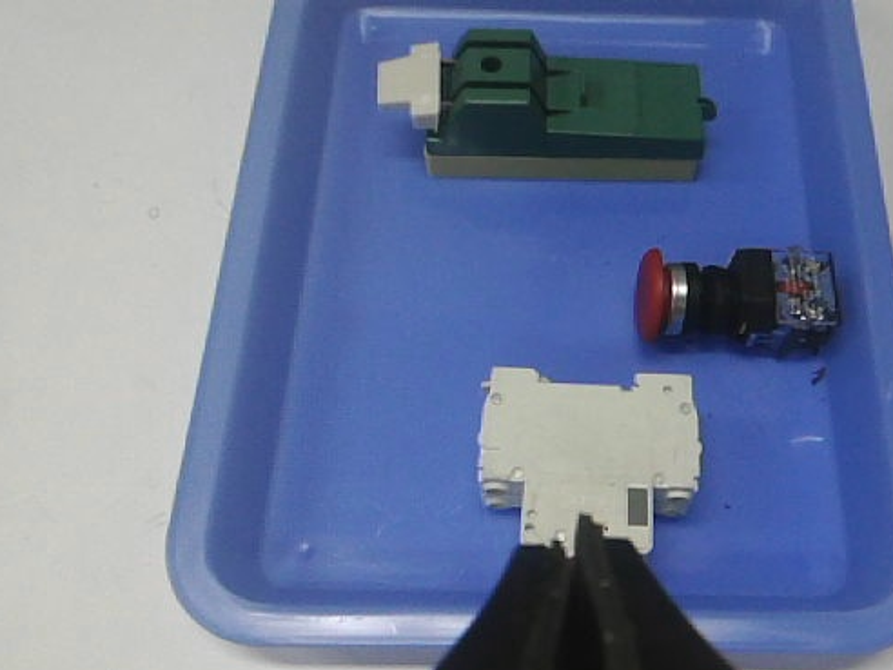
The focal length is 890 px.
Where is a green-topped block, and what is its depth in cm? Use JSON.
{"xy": [561, 113], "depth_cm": 37.7}
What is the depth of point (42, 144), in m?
0.404
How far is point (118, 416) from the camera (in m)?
0.350
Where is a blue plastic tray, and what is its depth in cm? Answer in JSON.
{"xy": [354, 601], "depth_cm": 30.1}
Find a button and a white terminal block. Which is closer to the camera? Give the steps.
Button: at (737, 300), depth ≈ 34.6 cm
White terminal block: at (588, 463), depth ≈ 30.7 cm
Depths: 30.7 < 34.6
Answer: white terminal block
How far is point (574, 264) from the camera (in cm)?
38.3
